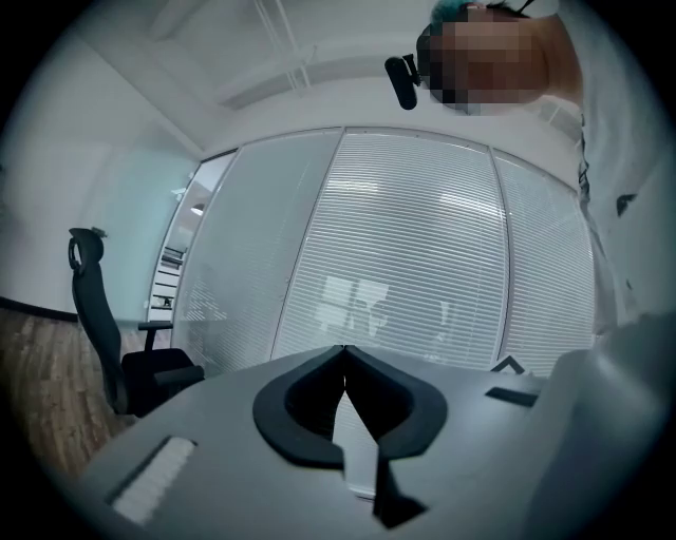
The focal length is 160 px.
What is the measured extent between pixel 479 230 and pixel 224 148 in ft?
8.584

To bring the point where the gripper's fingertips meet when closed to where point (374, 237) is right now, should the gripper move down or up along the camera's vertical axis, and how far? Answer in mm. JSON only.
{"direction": "up", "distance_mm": 209}

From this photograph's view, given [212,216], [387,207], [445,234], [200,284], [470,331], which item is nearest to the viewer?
[470,331]

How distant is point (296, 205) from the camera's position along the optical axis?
0.932m

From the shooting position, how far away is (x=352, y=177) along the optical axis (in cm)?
88.8

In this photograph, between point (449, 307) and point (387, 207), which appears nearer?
point (449, 307)

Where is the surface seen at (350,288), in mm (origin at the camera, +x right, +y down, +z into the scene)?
(51, 93, 746)

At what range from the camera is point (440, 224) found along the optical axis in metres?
0.711

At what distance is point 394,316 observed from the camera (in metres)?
0.671

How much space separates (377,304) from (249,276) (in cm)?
75.0

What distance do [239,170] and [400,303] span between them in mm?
1693

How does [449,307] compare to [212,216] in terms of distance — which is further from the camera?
[212,216]

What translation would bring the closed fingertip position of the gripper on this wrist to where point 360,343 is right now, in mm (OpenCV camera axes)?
(88, 283, 567)

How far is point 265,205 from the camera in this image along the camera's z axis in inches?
39.17

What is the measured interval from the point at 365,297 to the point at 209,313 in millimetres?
1067

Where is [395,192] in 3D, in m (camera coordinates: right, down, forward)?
(0.310, -0.423, 0.804)

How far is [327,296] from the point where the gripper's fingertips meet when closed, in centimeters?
65.9

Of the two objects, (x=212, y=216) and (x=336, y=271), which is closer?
(x=336, y=271)

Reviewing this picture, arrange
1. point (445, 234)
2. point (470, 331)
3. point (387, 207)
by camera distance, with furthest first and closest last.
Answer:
1. point (387, 207)
2. point (445, 234)
3. point (470, 331)

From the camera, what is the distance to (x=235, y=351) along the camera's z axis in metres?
0.813

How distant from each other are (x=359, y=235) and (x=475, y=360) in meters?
0.822

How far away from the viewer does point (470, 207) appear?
2.260 ft

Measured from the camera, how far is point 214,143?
1.555 m

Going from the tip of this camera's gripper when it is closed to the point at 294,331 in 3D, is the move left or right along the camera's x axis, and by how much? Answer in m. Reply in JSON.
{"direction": "left", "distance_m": 0.236}

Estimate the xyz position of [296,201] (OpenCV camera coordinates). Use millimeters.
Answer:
(-269, -421, 937)

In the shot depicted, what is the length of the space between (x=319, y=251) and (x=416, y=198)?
1.955 feet

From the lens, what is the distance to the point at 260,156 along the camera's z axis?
45.93 inches
